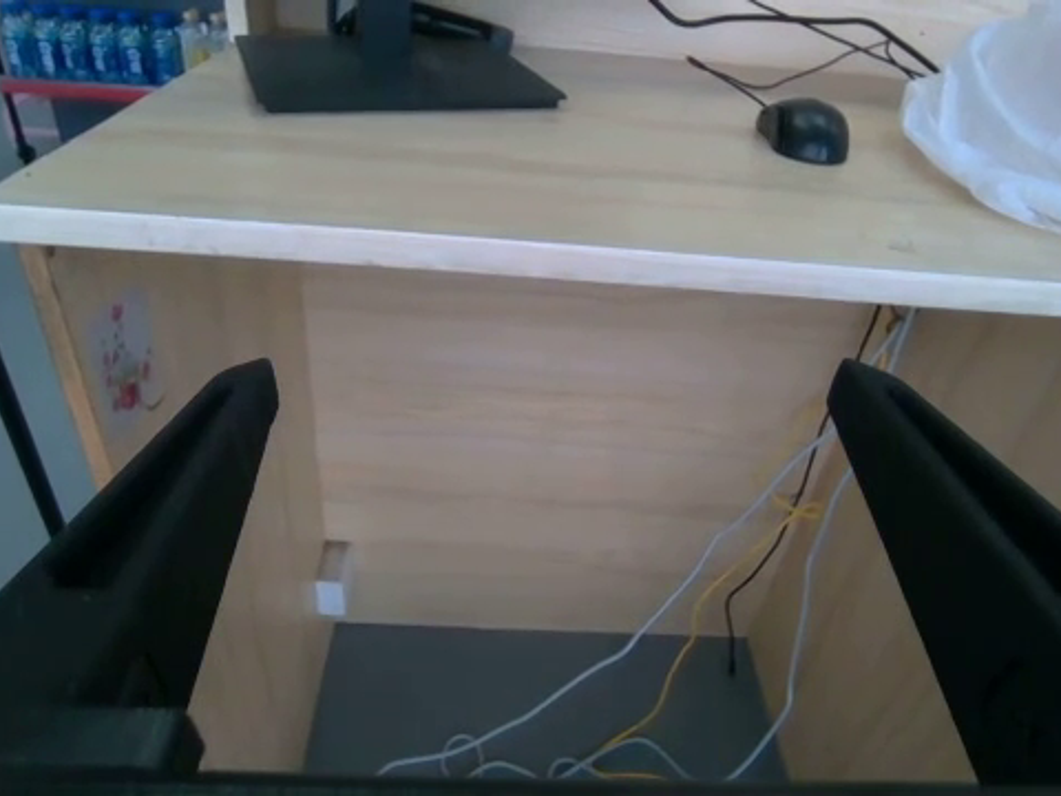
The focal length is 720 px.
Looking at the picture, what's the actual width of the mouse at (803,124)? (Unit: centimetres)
6.0cm
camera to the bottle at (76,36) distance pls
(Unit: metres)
1.657m
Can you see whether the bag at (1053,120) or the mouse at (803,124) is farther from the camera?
The mouse
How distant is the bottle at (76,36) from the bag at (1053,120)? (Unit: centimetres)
195.1cm
